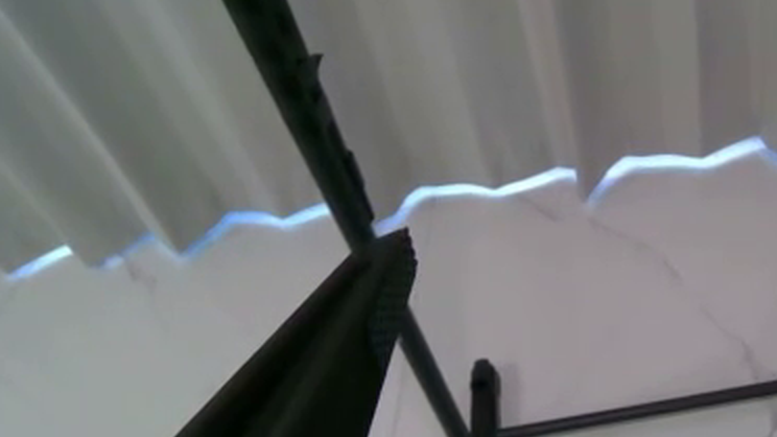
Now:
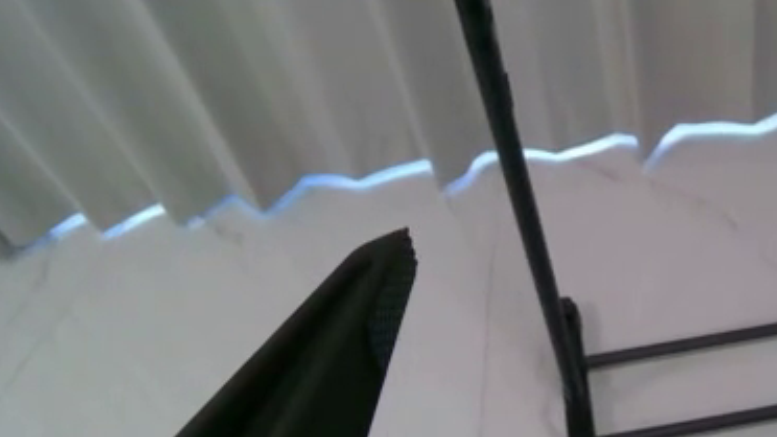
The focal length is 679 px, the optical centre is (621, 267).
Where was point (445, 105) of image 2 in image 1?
[371, 141]
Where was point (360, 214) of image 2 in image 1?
[287, 255]
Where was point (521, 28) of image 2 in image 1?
[448, 60]
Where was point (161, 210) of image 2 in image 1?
[69, 251]
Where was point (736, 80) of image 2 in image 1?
[681, 107]
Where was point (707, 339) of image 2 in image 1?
[632, 409]
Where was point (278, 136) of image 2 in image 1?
[195, 173]
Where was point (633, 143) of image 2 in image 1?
[574, 178]
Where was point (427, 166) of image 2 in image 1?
hidden
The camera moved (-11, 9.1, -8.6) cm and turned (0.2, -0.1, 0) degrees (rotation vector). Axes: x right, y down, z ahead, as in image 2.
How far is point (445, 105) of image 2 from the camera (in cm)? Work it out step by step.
In image 1: (371, 141)
Lens distortion: small
With the camera's turn undone = (371, 141) rotated by (-0.2, 0.1, 0) degrees = (373, 144)
Disparity in x = 373 - 445 = -72 px
Pixels from centre = 373 - 621 = -248 px
Depth = (focal length × move right - pixels from centre × move ahead) / disparity = (679 × (-11) - (-248) × (-8.6)) / (-72) = (-7469 - 2132.8) / (-72) = -9601.8 / (-72) = 133.4 cm
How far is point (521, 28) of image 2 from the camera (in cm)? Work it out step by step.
In image 1: (448, 60)
Lens distortion: small
With the camera's turn undone = (448, 60) rotated by (-0.2, 0.1, 0) degrees = (449, 63)
Disparity in x = 449 - 521 = -72 px
Pixels from centre = 449 - 621 = -172 px
Depth = (focal length × move right - pixels from centre × move ahead) / disparity = (679 × (-11) - (-172) × (-8.6)) / (-72) = (-7469 - 1479.2) / (-72) = -8948.2 / (-72) = 124.3 cm
